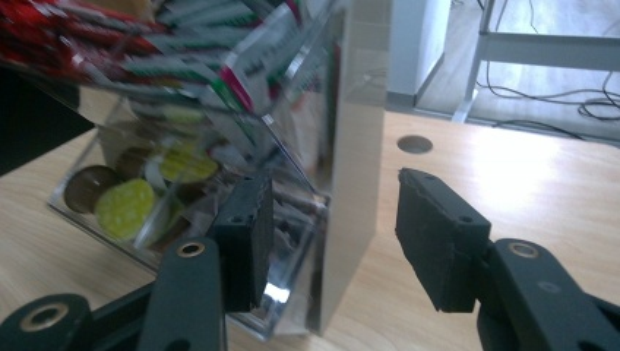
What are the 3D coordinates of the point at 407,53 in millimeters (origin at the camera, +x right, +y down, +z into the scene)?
(534, -665, 1731)

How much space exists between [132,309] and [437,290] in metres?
0.065

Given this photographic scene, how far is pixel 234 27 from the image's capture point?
0.196 metres

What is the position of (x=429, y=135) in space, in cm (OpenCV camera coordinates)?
(17.9, -5.9, 47.5)

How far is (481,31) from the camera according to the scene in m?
1.598

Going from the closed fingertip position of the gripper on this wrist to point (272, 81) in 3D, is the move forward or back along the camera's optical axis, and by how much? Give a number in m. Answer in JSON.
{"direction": "forward", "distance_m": 0.041}

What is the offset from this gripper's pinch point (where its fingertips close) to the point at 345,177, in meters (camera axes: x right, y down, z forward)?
(0.016, -0.005, 0.103)

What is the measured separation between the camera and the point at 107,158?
32.9 centimetres

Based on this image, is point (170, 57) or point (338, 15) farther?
point (170, 57)

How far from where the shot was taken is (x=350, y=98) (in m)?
0.186

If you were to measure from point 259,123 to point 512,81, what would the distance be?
2.430 metres

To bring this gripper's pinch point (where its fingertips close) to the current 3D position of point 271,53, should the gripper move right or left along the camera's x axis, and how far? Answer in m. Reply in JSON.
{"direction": "left", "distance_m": 0.028}

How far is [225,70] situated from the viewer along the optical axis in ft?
0.491

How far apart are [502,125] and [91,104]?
187.4cm

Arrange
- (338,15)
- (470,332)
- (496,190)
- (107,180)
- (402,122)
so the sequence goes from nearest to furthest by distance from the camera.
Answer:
(338,15) → (470,332) → (107,180) → (496,190) → (402,122)

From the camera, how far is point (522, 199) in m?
0.355

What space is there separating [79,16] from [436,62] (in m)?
2.314

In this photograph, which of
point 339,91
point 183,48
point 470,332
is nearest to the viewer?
point 339,91

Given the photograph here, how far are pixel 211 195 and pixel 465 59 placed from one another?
2.621m

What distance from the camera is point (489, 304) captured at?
0.212 ft

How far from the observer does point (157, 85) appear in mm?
188

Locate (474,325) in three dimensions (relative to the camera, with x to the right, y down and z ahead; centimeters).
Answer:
(13.3, 12.1, 25.4)

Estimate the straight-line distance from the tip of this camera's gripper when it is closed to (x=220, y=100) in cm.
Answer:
7.7

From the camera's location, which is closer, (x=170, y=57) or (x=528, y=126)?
(x=170, y=57)

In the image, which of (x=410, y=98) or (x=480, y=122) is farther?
(x=410, y=98)

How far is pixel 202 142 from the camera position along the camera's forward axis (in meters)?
0.235

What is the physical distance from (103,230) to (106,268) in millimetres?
97
